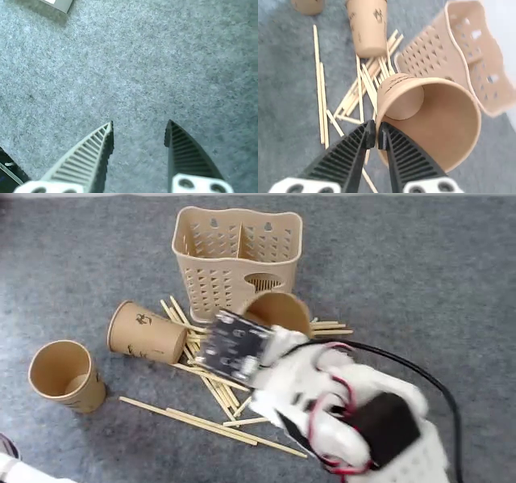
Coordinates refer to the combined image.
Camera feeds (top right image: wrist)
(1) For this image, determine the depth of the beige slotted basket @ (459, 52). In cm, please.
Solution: 21.7
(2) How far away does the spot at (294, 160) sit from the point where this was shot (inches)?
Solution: 10.4
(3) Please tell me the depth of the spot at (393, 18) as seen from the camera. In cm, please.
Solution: 38.1
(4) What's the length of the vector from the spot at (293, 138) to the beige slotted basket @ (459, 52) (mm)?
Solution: 258
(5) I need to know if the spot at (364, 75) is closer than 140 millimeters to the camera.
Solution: No
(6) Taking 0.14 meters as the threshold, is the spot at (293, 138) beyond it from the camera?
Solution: Yes
